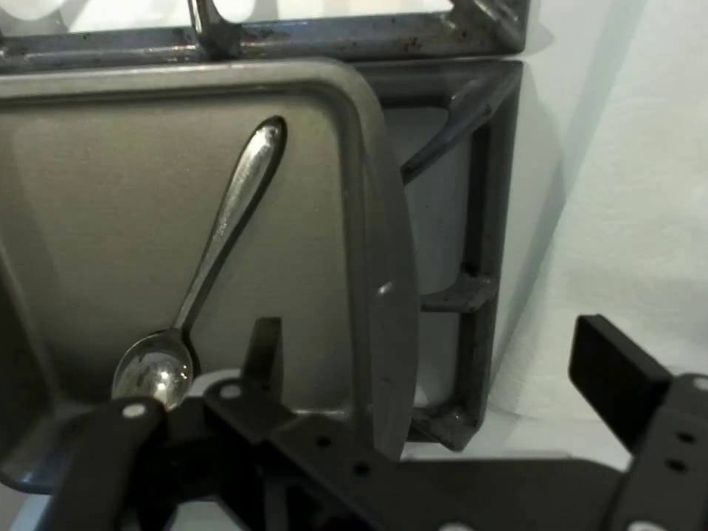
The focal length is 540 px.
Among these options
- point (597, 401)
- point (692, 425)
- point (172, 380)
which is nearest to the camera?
point (692, 425)

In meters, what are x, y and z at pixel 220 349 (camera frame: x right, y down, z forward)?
(-0.073, 0.046, 0.293)

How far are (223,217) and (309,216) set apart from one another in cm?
4.0

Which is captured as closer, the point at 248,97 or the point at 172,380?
the point at 248,97

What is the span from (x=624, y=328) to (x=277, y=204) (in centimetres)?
19.7

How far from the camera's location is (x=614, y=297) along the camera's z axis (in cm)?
29.0

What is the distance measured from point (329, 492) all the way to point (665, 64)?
0.776ft

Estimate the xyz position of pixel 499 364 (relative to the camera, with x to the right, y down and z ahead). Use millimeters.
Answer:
(86, 59, 324)

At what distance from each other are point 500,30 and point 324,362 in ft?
0.594

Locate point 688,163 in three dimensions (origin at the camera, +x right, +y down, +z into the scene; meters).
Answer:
(0.151, -0.046, 0.254)

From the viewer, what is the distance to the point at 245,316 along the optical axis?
28.3 cm

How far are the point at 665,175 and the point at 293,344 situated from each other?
19.8 cm

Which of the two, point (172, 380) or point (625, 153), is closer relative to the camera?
point (625, 153)

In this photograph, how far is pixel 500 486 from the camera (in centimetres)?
9.0

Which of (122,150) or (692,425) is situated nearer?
(692,425)

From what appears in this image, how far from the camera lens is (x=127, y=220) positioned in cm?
25.5

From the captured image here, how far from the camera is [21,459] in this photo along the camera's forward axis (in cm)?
28.9

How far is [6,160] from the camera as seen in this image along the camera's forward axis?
0.792ft

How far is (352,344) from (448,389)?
8.4cm

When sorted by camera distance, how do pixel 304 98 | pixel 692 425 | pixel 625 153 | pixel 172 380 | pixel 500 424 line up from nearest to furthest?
1. pixel 692 425
2. pixel 304 98
3. pixel 625 153
4. pixel 172 380
5. pixel 500 424

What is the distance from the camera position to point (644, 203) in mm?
264

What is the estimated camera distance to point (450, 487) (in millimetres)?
85

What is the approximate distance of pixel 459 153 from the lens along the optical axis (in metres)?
0.261
